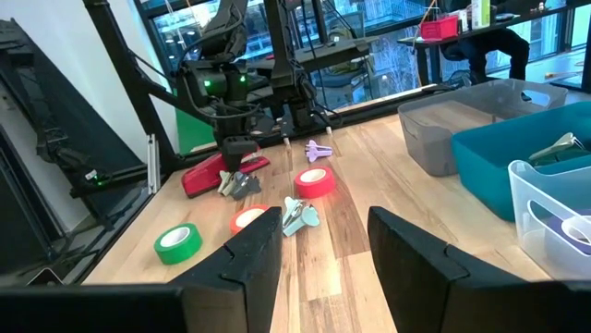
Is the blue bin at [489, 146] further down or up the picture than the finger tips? In the picture, the blue bin at [489, 146] appears further up.
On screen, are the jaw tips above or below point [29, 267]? In the camera image, the jaw tips are above point [29, 267].
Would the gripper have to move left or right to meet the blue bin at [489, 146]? Looks like right.
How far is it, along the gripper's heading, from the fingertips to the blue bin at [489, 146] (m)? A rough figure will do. 0.29m ahead.
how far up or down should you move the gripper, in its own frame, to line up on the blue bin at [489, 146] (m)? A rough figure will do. You'd move 0.06m down.
